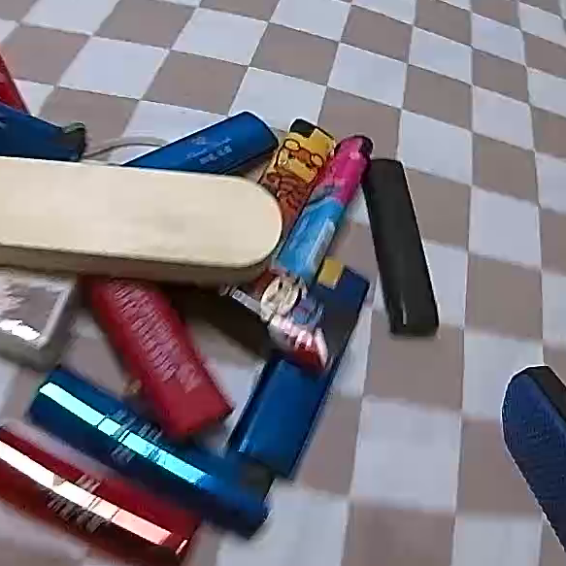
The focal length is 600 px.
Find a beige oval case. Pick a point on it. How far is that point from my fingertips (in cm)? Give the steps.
Where the fingertips would meet: at (258, 364), depth ~ 12.9 cm
Beige oval case: at (17, 212), depth ~ 18.1 cm
Ahead = object depth - fingertip depth = 18.1 - 12.9 = 5.2 cm
Right of the fingertips ~ -7.6 cm
Down from the fingertips ~ -3.2 cm
Distance = sqrt(ahead**2 + right**2 + down**2) = sqrt(5.2**2 + (-7.6)**2 + (-3.2)**2) = 9.7 cm
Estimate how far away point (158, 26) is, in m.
0.294
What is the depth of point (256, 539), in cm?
16.6
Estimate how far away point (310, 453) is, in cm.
18.7
